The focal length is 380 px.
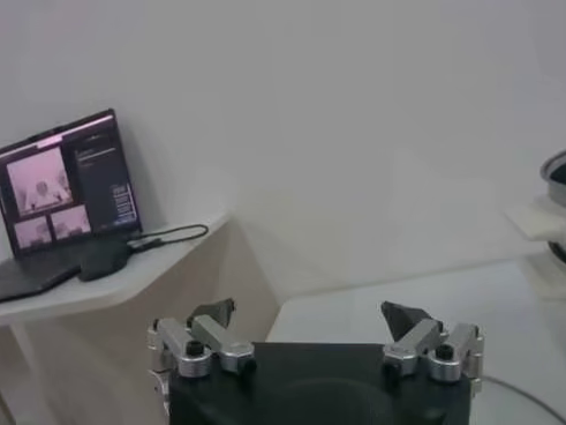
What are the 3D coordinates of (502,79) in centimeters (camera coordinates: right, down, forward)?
(34.9, -21.2, 59.0)

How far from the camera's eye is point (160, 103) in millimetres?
745

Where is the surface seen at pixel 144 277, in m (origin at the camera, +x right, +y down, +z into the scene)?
(-0.180, 0.085, 0.498)

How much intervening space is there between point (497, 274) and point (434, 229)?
125 millimetres

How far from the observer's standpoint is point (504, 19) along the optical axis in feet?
1.867

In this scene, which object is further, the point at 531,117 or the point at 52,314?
the point at 531,117

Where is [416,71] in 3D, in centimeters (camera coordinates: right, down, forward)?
(22.1, -23.3, 61.8)

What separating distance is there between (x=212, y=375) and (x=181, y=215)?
0.670m

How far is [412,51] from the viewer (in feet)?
2.010

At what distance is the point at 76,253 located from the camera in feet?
2.302

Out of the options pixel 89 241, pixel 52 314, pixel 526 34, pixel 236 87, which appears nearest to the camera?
pixel 52 314

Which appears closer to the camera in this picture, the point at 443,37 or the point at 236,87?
the point at 443,37

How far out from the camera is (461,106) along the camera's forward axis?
61.4 centimetres

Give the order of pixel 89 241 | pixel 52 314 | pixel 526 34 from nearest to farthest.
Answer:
pixel 52 314, pixel 526 34, pixel 89 241

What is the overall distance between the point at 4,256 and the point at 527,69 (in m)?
1.166

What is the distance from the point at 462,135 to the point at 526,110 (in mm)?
100

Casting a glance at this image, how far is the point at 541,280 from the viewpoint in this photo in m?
0.348

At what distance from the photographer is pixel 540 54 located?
56.8 centimetres

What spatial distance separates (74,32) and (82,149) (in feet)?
0.741

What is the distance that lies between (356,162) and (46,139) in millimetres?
644

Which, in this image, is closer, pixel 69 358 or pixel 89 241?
pixel 89 241

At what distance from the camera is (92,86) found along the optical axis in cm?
77.3

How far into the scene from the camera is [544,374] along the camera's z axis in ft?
1.310
